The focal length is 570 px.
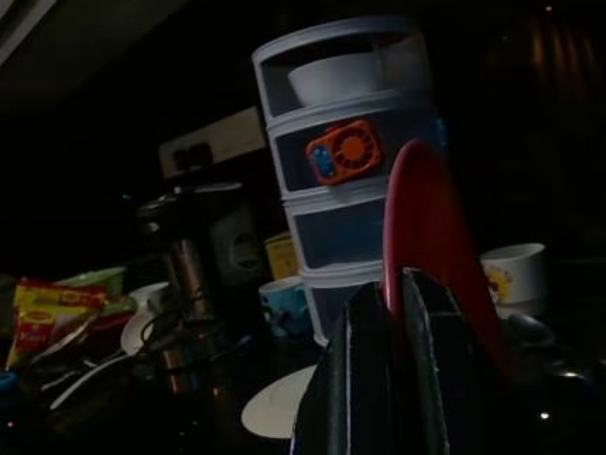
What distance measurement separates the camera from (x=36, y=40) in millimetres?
1063

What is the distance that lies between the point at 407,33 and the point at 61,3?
568mm

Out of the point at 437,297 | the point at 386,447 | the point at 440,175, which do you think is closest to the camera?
the point at 386,447

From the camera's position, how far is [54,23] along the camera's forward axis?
3.303 feet

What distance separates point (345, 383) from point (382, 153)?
1.951 feet

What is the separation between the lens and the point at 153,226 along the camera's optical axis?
2.796 ft

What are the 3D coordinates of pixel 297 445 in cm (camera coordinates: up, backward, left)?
(-2.8, -7.4, 0.1)

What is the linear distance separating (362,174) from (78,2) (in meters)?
0.59

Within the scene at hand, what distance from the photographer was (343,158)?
2.162ft

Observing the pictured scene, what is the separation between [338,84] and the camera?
68.2 centimetres

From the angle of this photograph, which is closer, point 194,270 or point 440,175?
point 440,175

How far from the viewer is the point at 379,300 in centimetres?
9.5

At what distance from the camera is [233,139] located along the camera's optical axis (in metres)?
1.10

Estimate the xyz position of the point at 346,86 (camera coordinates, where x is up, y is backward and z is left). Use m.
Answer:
(0.169, -0.680, -0.052)

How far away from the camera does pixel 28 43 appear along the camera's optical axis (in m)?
1.06

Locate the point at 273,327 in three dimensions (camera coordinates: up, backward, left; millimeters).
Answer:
(-152, -891, 45)

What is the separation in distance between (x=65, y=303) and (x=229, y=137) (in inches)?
16.20

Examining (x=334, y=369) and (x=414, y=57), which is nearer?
(x=334, y=369)

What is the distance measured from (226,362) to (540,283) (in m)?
0.44

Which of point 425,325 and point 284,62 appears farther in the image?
point 284,62

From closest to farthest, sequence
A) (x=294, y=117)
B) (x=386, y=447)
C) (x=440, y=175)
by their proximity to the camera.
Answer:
1. (x=386, y=447)
2. (x=440, y=175)
3. (x=294, y=117)

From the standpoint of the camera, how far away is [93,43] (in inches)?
45.23

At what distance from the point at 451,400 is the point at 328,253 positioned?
2.169 feet
